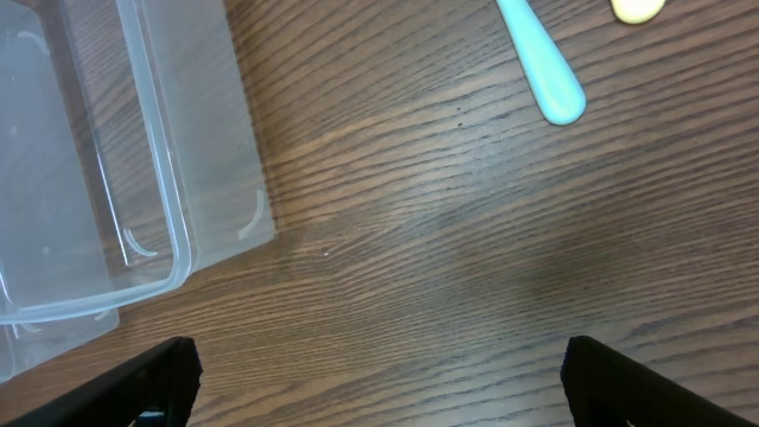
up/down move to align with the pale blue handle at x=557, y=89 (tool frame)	1.8 in up
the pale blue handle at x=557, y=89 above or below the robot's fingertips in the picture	above
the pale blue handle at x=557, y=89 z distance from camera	8.1 in
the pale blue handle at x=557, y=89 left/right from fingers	3.8 in right
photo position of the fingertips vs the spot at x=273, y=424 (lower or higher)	higher
